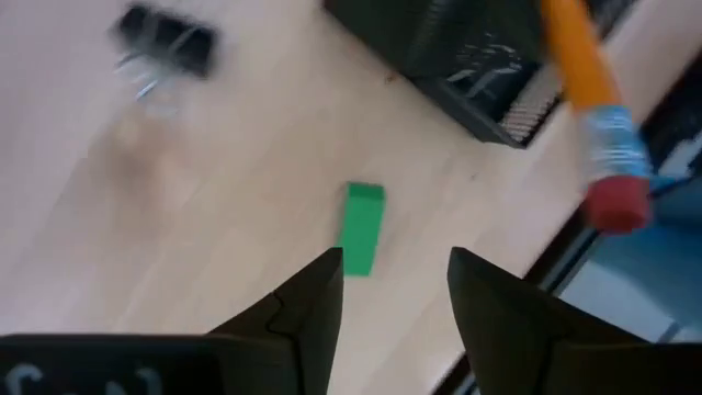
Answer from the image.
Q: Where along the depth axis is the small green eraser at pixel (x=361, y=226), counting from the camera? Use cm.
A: I'd say 18.2 centimetres.
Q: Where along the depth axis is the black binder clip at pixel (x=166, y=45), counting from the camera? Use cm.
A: I'd say 14.2 centimetres.
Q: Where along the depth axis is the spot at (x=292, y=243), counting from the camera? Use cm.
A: I'd say 18.3 centimetres.
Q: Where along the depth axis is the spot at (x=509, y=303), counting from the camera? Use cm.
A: I'd say 6.8 centimetres.
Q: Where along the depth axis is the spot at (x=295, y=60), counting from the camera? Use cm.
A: I'd say 16.1 centimetres.
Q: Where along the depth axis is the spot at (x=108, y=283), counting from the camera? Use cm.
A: I'd say 16.6 centimetres.
